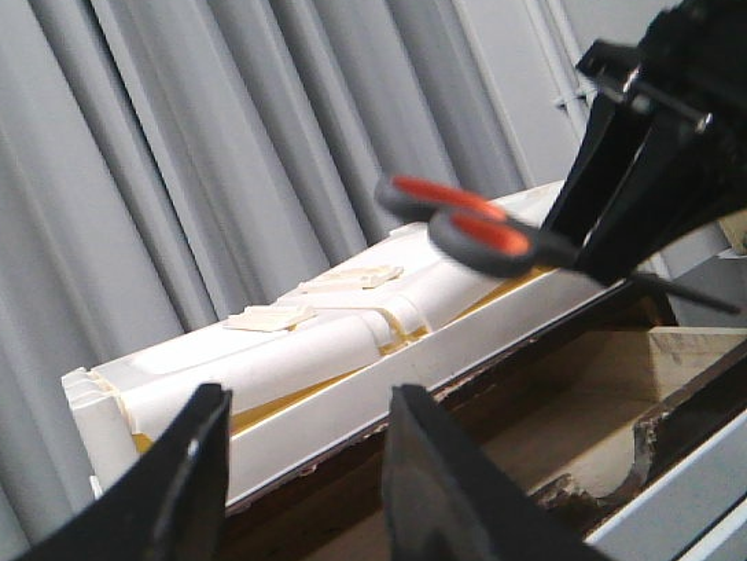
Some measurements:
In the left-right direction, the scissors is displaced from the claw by 2.8 inches right.
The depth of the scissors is 11.1 inches.
